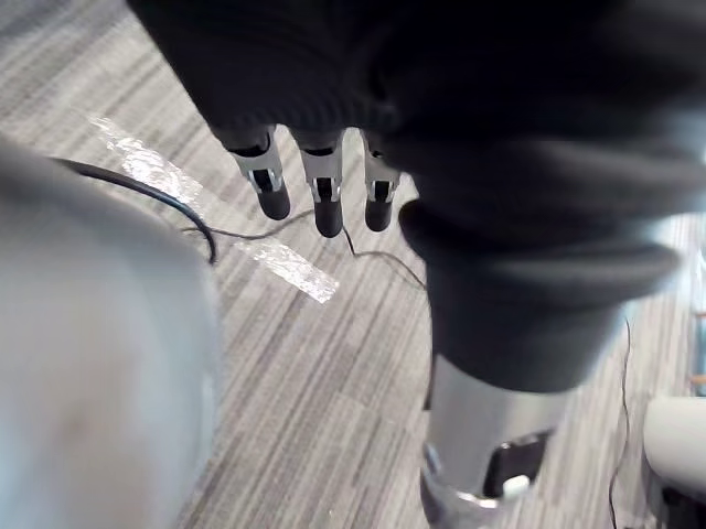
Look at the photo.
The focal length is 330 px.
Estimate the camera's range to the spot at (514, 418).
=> 70 mm.
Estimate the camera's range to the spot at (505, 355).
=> 67 mm.
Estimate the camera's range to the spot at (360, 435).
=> 656 mm.
